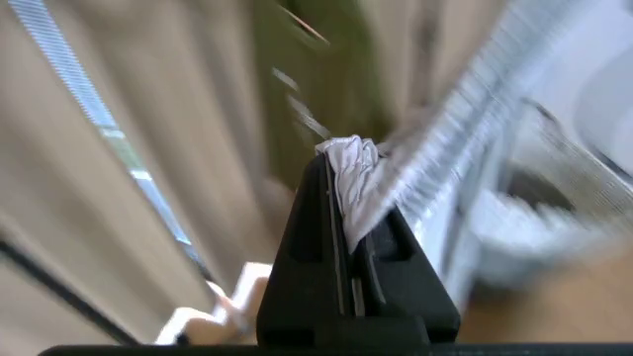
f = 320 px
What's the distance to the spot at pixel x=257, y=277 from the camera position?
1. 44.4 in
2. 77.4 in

1.

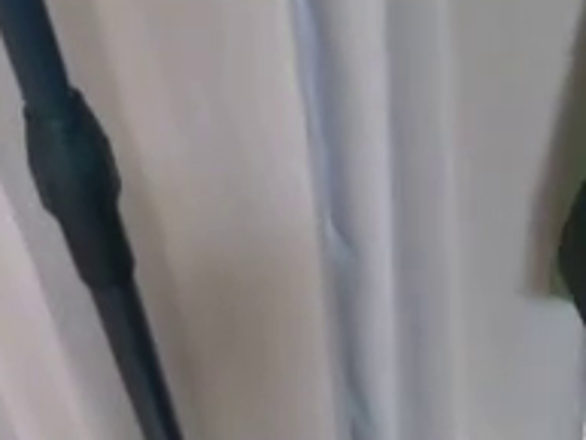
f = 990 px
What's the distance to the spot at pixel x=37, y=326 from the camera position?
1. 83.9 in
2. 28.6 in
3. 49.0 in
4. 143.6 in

2.

